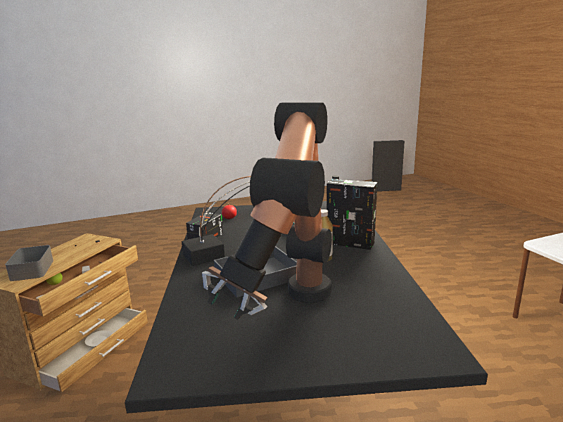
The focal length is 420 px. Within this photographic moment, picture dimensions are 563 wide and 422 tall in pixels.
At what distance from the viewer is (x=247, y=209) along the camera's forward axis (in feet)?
6.029

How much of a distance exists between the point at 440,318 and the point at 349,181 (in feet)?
1.798

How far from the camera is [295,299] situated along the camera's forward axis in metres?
1.117

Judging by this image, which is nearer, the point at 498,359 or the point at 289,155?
the point at 289,155

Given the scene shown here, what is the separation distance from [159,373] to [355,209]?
0.793 m

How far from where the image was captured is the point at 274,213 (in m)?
0.661

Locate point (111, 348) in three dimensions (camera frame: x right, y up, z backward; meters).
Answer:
(-0.866, -0.701, -2.142)

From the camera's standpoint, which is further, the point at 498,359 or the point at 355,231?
the point at 498,359

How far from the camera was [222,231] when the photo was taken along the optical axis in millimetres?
1579

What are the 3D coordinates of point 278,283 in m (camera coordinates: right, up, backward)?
(-0.009, -0.206, -1.198)

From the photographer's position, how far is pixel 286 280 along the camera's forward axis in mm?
1211

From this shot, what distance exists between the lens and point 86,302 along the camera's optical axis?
2140 mm

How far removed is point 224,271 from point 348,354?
38.5 cm

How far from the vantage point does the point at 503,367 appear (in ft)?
6.621

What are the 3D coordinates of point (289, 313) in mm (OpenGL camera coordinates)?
(20, -259, -1063)

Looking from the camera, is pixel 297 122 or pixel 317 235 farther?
pixel 317 235

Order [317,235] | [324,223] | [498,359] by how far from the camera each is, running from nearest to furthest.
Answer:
[317,235] < [324,223] < [498,359]

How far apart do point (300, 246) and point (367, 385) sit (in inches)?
14.68

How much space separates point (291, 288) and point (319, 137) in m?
0.418

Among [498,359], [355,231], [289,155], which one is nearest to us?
[289,155]

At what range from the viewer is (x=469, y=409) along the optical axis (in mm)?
1780

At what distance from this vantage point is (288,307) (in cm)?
109.1

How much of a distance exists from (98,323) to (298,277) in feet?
4.958
